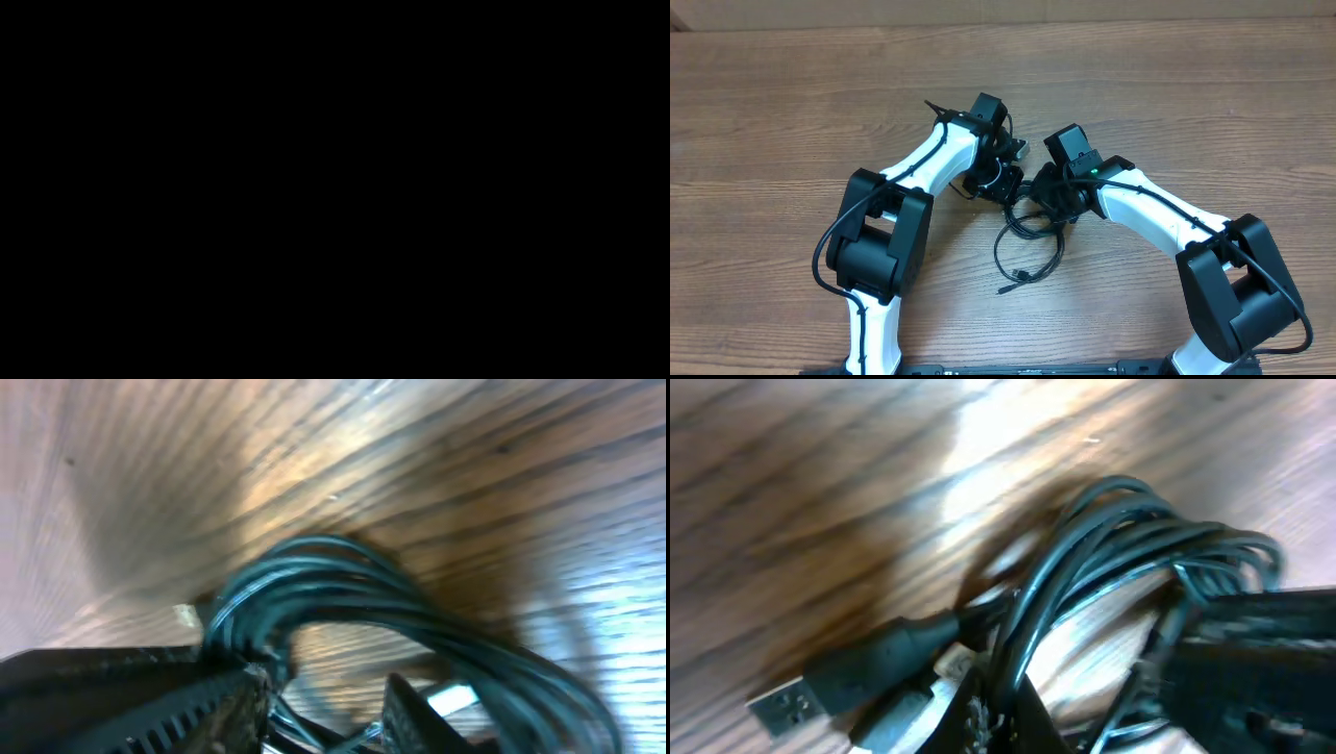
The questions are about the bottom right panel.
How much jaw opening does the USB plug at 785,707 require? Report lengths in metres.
0.013 meters
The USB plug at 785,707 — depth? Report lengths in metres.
0.082 meters
